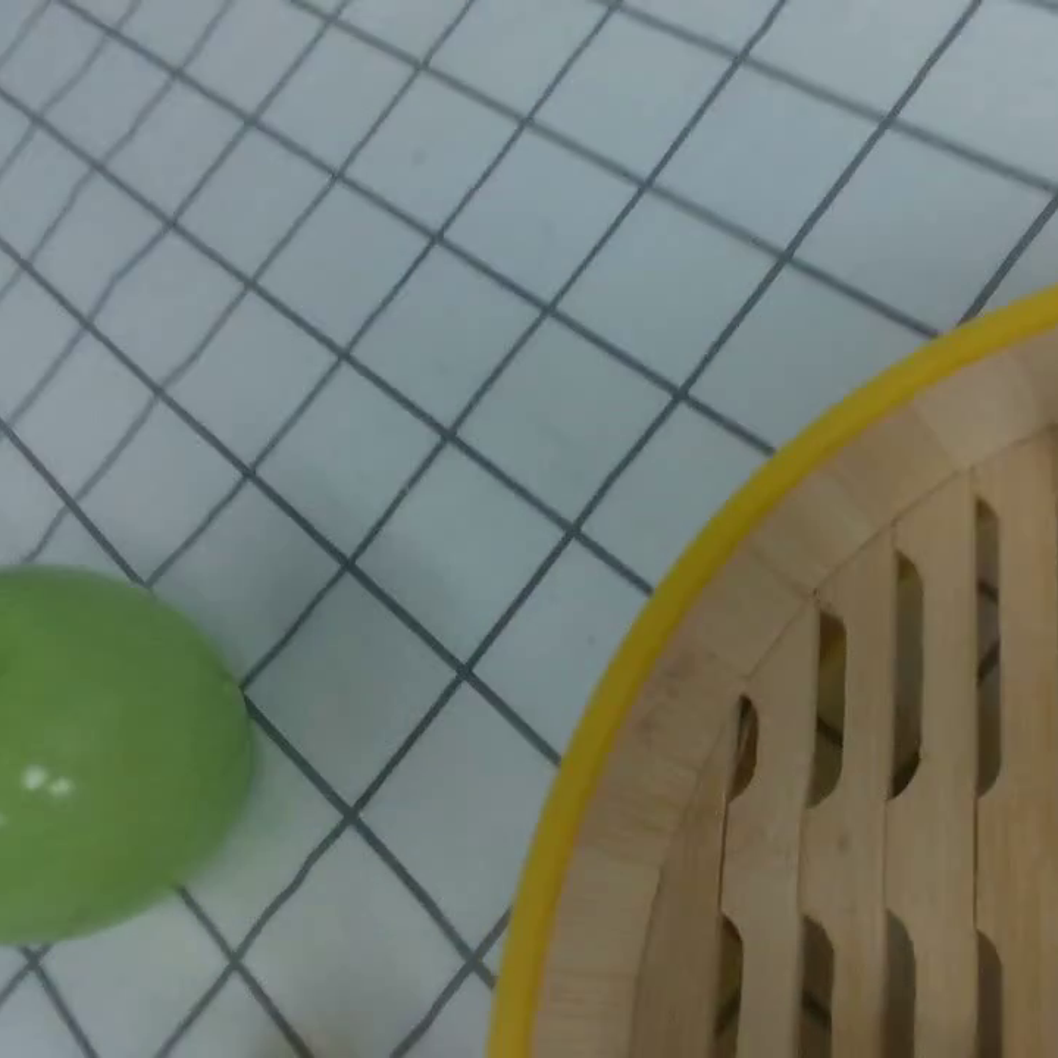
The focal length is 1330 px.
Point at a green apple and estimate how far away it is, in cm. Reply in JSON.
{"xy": [36, 761], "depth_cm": 26.2}
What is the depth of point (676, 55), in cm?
34.3
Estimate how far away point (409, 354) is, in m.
0.35
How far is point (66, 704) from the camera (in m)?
0.27
